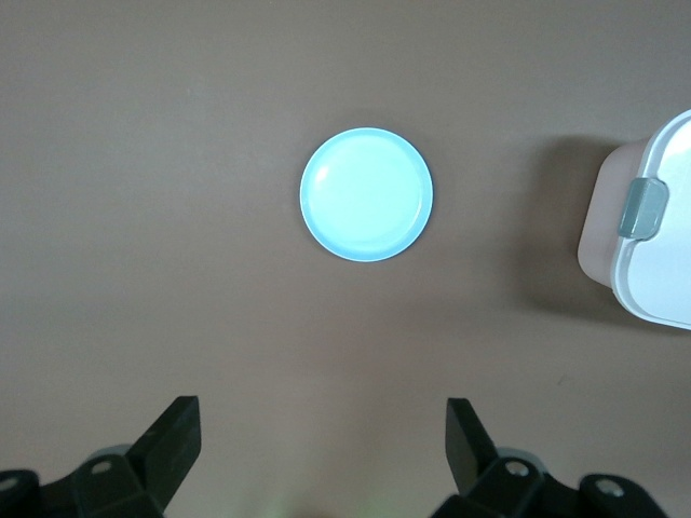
From this vantage point, how far off is point (178,233) (inches)? Digits only. 24.4
Please determine how far apart point (416,57) and point (373,465) are. Measure in inches. Digits only. 24.4
Which one's nearer, point (296,484) or point (416,57)? point (416,57)
Tell me how far it is between point (178,233) and point (296,484). Measure in inches. Digits only. 17.4
Please tell me the depth of point (432,200) as seen from the camera. Measure in inches. Digits only. 23.7
